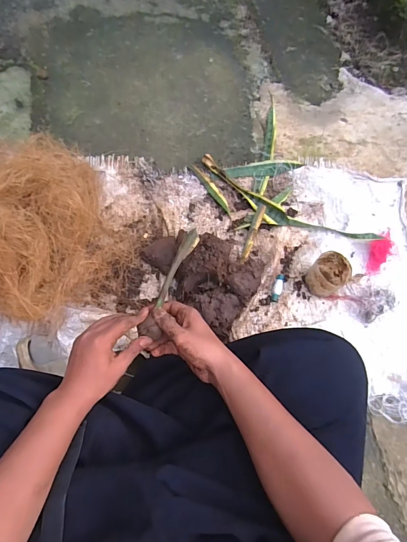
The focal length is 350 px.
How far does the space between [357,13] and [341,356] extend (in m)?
1.009

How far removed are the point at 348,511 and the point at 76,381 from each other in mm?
331

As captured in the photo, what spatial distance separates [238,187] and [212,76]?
0.338 metres

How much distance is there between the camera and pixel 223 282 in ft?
2.115

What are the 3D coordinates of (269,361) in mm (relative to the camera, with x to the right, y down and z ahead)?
(89, 122, 465)

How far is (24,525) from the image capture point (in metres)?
0.347

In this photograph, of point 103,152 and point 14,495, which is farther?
point 103,152

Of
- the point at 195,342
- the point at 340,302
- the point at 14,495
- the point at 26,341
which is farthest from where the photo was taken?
the point at 340,302

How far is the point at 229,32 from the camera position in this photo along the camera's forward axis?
95.2cm

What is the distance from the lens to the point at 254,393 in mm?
424

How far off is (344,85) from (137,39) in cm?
56.9

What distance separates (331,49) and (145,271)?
808 millimetres

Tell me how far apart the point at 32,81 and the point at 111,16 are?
0.303 metres

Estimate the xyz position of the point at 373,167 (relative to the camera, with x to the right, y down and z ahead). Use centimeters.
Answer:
(39.8, -24.3, 80.9)

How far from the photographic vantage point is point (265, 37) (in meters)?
0.944

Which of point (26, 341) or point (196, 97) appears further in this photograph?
point (196, 97)

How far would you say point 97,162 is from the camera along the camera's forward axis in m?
0.788

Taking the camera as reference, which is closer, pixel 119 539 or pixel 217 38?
pixel 119 539

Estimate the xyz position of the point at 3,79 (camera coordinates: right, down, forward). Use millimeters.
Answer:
(-500, -479, 862)

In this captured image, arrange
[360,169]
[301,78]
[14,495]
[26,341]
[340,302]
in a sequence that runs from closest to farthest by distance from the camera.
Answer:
[14,495] → [26,341] → [340,302] → [360,169] → [301,78]

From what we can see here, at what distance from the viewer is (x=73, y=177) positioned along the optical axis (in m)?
0.669

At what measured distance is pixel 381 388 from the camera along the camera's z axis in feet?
2.215

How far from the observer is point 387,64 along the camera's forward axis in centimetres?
95.7
